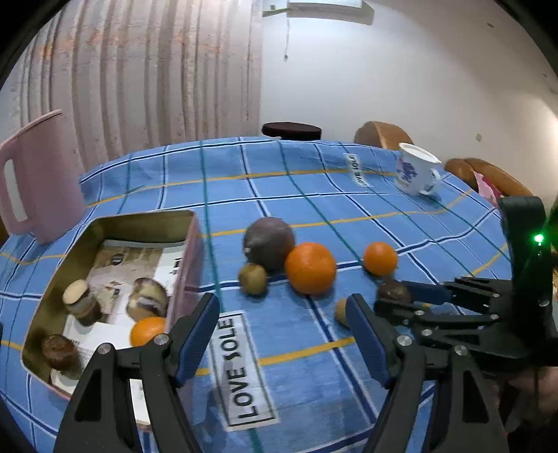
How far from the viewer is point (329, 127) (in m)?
2.276

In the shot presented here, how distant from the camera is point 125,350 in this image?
0.210ft

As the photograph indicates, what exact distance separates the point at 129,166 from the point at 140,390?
0.396 metres

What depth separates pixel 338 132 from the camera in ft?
7.488

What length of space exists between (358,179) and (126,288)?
1.475 ft

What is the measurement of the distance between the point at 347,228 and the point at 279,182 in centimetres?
15.7

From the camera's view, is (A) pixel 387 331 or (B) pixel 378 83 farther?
(B) pixel 378 83

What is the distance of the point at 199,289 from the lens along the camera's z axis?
187 millimetres

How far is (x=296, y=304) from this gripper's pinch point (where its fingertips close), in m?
0.057

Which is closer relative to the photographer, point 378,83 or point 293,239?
point 293,239

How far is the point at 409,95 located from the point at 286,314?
109.42 inches

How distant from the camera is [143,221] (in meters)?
0.205

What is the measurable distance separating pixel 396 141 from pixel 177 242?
145.1 cm

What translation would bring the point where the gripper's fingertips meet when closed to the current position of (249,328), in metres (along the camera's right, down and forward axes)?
(-0.025, 0.035, 0.028)

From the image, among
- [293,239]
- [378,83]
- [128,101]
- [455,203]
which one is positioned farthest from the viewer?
[378,83]

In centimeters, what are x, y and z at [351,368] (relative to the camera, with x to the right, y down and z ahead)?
(5.2, 9.6, 13.2)

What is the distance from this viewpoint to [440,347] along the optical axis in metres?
0.086

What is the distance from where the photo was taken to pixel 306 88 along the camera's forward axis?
80.24 inches

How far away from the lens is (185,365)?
65 millimetres

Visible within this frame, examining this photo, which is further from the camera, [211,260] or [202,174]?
[202,174]

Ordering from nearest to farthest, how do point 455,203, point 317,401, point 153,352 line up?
point 153,352 → point 317,401 → point 455,203

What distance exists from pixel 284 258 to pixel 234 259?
5.8cm

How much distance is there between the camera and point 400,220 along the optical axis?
304mm

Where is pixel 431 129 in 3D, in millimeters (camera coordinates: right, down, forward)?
(1850, -1357, 1888)

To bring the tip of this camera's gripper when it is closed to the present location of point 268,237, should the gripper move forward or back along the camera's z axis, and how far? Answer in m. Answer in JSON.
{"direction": "forward", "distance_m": 0.056}

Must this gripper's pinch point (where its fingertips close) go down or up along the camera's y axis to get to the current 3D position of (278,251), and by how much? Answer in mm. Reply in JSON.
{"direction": "up", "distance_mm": 25}

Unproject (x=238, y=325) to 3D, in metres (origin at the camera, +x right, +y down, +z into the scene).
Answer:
(-0.034, 0.069, 0.160)
